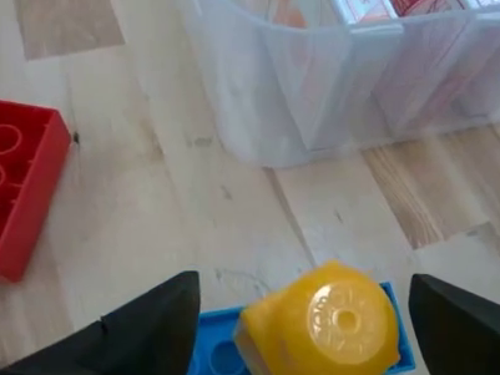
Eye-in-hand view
Operator: When pixel columns are numbered from the left, which object has the smaller column index, the flat blue brick at column 218, row 366 or the yellow brick at column 324, row 329?
Robot: the flat blue brick
Operator: Suppose someone stood far beyond both objects, looking straight back toward the camera. Which would be nearer to them, the yellow brick at column 324, row 329 or the flat blue brick at column 218, row 366?
Robot: the flat blue brick
Operator: If one person said the flat blue brick at column 218, row 366 is left of the yellow brick at column 324, row 329 and another said the yellow brick at column 324, row 329 is left of the flat blue brick at column 218, row 366, which claim would be wrong, the first claim or the second claim?
Robot: the second claim
Operator: If the yellow brick at column 324, row 329 and the flat blue brick at column 218, row 366 swapped places, would the yellow brick at column 324, row 329 look smaller to the camera afterward?
Robot: yes
